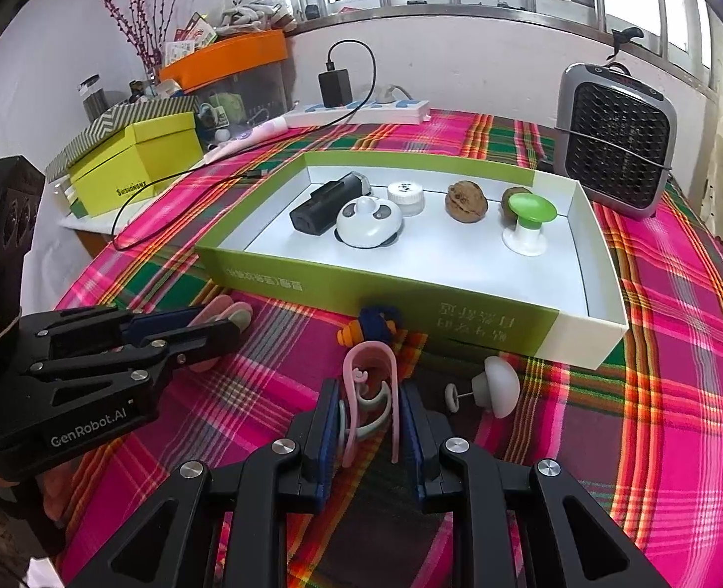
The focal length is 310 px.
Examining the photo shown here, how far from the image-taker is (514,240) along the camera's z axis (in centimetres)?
18.4

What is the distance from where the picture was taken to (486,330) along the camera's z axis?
128 mm

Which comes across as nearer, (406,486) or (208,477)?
(208,477)

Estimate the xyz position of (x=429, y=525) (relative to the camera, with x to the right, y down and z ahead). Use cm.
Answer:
(2.6, 8.7, 8.9)

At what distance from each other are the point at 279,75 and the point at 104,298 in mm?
587

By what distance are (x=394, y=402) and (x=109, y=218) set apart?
568 mm

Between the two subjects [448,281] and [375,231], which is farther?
[375,231]

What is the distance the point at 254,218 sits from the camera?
0.728ft

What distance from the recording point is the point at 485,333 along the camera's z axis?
13.0 centimetres

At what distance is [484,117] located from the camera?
423 millimetres

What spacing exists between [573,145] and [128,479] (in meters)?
0.399

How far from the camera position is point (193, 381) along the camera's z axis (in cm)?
14.8

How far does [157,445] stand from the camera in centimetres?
12.2

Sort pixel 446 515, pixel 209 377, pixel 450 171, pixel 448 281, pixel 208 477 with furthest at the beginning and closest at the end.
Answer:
pixel 450 171 > pixel 448 281 > pixel 209 377 > pixel 446 515 > pixel 208 477

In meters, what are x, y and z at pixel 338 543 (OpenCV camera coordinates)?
(-0.009, 0.095, 0.088)

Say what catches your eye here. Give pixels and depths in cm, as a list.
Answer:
- green box (368, 296): 14.3 cm
- blue-and-orange trinket (373, 326): 13.3 cm

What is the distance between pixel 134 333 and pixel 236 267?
2.85 inches

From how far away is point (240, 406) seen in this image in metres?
0.135
